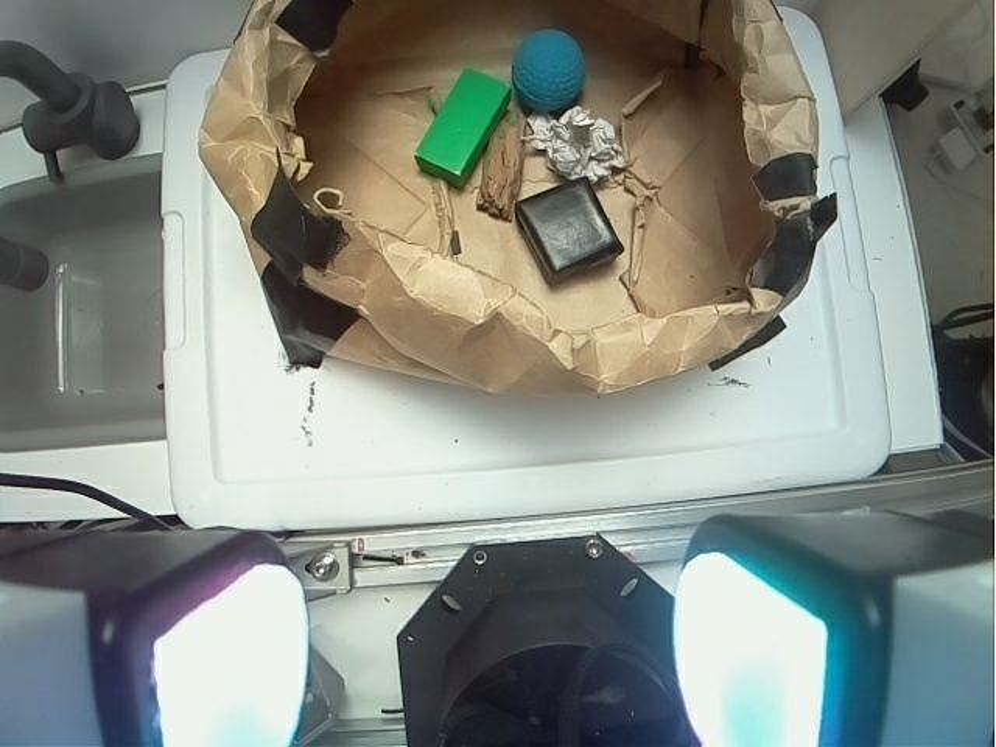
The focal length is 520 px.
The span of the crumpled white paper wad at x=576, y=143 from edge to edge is 42 millimeters.
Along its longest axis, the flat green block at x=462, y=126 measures 65 millimeters.
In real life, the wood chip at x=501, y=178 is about 66 millimeters long.
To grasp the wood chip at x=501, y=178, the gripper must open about 24 millimeters.
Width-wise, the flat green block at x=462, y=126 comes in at 33 millimeters.
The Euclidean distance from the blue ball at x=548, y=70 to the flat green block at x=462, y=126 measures 57 millimeters.
